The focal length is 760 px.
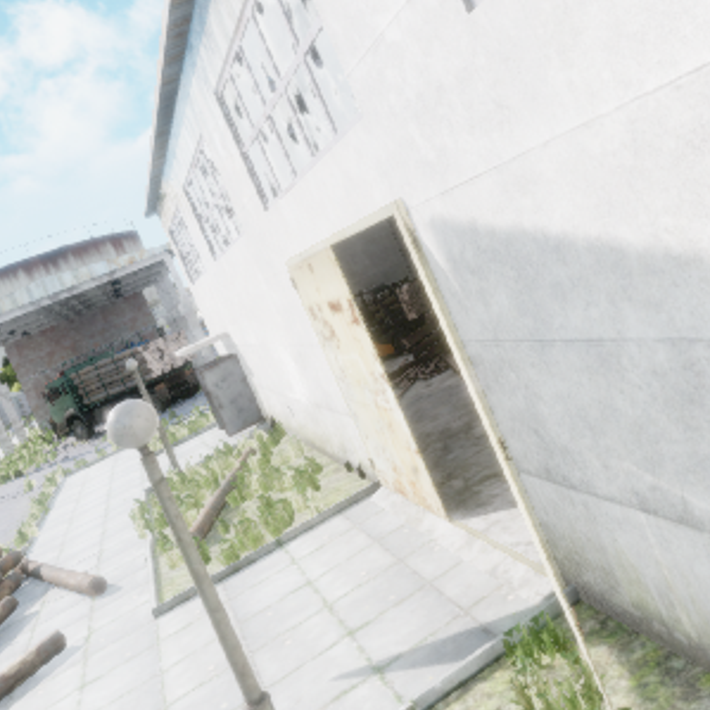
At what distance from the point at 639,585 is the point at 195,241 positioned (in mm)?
17758

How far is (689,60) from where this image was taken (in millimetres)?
3139

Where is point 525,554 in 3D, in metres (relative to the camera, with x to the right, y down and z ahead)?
(1.86, 2.06, 8.36)

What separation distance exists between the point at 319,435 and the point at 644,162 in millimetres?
13318

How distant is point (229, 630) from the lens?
214 inches

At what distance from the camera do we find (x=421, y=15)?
16.7 ft

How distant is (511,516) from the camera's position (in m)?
9.43

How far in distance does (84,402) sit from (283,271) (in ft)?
107

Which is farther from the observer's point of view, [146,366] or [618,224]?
[146,366]

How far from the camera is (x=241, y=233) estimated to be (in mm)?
15362

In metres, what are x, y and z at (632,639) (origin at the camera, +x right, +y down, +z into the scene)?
(2.29, 2.27, 6.39)

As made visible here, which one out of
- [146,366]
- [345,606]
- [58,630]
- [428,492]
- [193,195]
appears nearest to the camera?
[345,606]

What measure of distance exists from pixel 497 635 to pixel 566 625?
704mm

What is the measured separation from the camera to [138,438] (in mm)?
5159

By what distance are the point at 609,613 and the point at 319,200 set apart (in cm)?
552

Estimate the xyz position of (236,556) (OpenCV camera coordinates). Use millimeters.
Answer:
(-1790, 3060, 12960)

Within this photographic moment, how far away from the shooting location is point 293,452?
17.7 m

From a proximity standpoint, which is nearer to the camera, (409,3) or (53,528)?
(409,3)

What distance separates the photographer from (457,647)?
7575 mm

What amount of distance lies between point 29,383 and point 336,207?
59.0 m

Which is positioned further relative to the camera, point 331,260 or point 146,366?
point 146,366

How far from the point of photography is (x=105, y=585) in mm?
14726

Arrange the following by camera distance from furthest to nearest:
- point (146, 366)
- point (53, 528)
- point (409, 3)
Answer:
point (146, 366), point (53, 528), point (409, 3)
